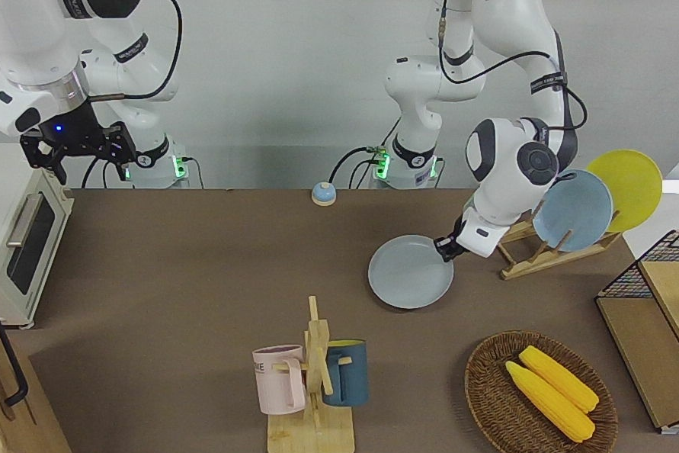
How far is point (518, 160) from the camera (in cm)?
72.9
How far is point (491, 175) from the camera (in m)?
0.788
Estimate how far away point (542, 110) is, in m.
0.834
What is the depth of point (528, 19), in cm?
77.3
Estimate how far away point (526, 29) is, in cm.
77.8
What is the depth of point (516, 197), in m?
0.755
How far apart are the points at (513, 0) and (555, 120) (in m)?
0.209
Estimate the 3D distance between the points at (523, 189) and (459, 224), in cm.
18.2
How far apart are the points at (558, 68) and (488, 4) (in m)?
0.164
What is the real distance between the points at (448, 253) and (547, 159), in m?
0.315
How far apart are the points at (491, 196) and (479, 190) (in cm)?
4.9
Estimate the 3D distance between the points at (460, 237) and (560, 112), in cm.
26.9
